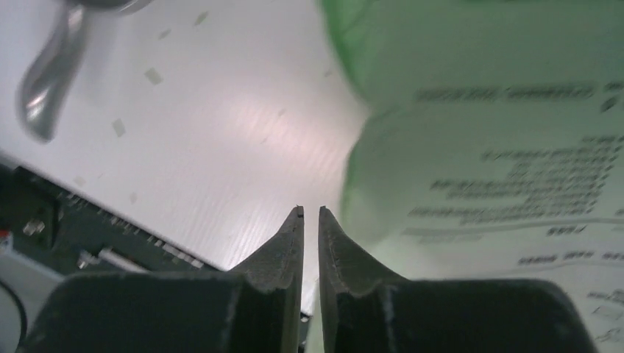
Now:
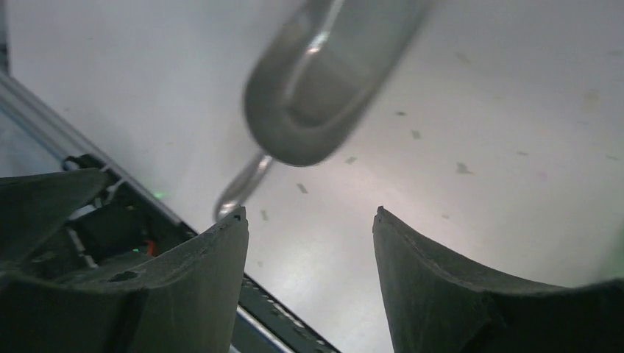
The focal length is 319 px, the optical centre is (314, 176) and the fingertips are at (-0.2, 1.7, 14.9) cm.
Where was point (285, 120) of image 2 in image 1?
out of view
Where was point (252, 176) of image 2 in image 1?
[63, 45]
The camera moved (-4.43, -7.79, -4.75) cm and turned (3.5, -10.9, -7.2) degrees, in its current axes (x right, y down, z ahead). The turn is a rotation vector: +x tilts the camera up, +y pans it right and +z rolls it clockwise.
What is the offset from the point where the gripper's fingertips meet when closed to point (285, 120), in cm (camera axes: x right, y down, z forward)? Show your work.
In image 1: out of view, so can't triangulate
Depth ≈ 24.6 cm
Right of the camera = (x - centre x) × depth / focal length = (285 - 314) × 24.6 / 319 = -2.2 cm
Down from the camera = (y - centre y) × depth / focal length = (120 - 176) × 24.6 / 319 = -4.3 cm
Offset = (right, down, depth) - fingertips = (-2.2, -4.3, 24.6) - (-0.2, 1.7, 14.9) = (-2.0, -6.0, 9.7) cm
Between the fingers? no
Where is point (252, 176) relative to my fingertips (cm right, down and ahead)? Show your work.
In image 1: (63, 45)
Lens distortion: small
Without the rotation = (63, 45) rotated by (-3.5, 10.9, 7.2) degrees = (168, 58)
Shift in y = 58 - 176 = -118 px
Pixels from centre = 58 - 176 = -118 px
Depth = (focal length × move down - pixels from centre × move ahead) / shift = (319 × (-7.79) - (-118) × (-4.75)) / (-118) = (-2485.01 - 560.5) / (-118) = -3045.51 / (-118) = 25.8 cm
Right of the camera = (x - centre x) × depth / focal length = (252 - 314) × 25.8 / 319 = -5.0 cm
Down from the camera = (y - centre y) × depth / focal length = (176 - 176) × 25.8 / 319 = 0.0 cm
Offset = (right, down, depth) - fingertips = (-5.0, 0.0, 25.8) - (-0.2, 1.7, 14.9) = (-4.8, -1.7, 10.9) cm
Between the fingers? no
